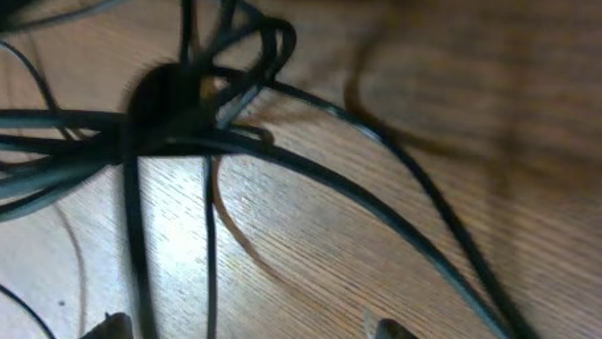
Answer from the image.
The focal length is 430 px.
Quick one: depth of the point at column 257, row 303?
17.0 cm

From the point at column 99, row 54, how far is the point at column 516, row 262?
18.9 cm

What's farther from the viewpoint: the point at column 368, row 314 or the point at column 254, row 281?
the point at column 254, row 281

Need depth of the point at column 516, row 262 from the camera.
12.0 cm

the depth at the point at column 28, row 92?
23.7 cm

